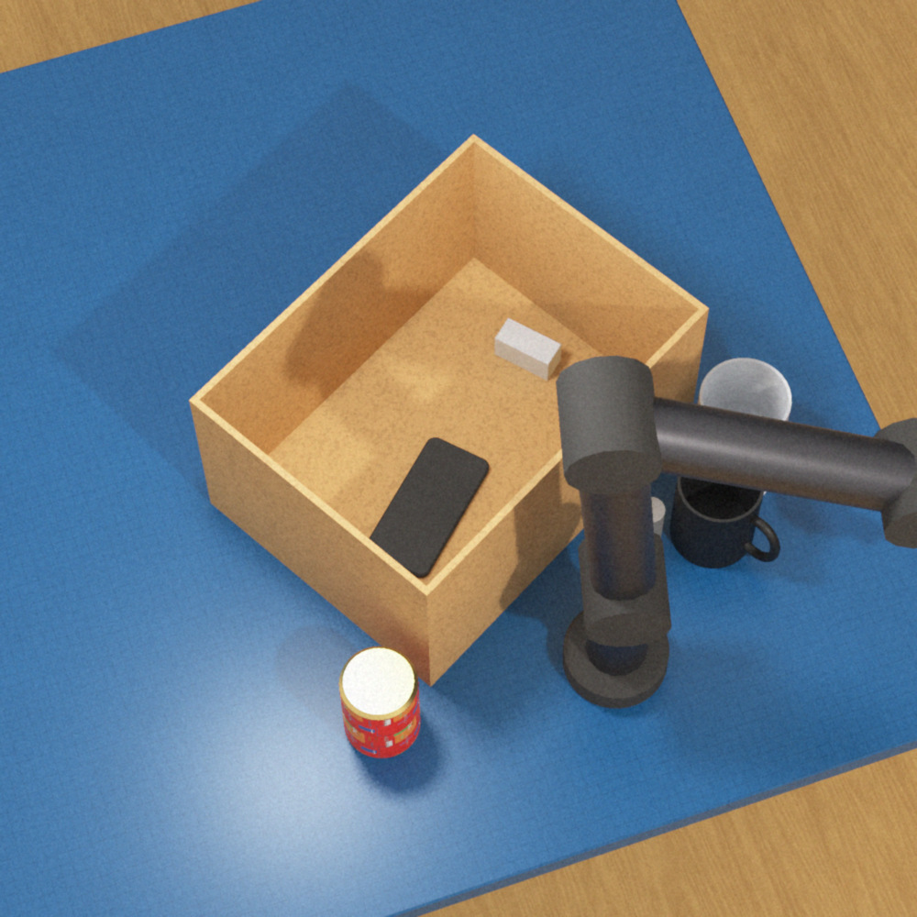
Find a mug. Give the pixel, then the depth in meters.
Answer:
[718,524], 2.421 meters

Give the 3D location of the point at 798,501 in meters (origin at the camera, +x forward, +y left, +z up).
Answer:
(2.546, -0.344, -0.043)

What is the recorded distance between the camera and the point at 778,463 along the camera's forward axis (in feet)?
6.692

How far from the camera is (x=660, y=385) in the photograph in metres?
2.430

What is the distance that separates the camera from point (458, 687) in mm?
2457

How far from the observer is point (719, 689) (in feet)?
8.052

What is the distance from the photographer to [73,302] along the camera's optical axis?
2.656 metres

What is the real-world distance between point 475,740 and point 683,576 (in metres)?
0.271

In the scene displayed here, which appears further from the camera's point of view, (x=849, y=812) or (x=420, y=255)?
(x=849, y=812)

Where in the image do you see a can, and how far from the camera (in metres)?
(380, 701), 2.332 metres

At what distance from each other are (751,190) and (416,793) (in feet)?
2.530

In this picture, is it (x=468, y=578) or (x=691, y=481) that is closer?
(x=468, y=578)

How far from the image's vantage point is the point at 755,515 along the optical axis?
243.7 centimetres

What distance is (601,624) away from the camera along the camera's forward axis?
7.465 ft

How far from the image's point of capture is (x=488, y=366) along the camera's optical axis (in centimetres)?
261.5

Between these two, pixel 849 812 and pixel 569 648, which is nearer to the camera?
pixel 569 648

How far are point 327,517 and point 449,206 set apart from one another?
0.401 meters

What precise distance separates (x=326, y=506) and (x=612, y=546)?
291mm

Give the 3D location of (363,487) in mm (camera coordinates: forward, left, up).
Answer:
(2552, 96, -29)
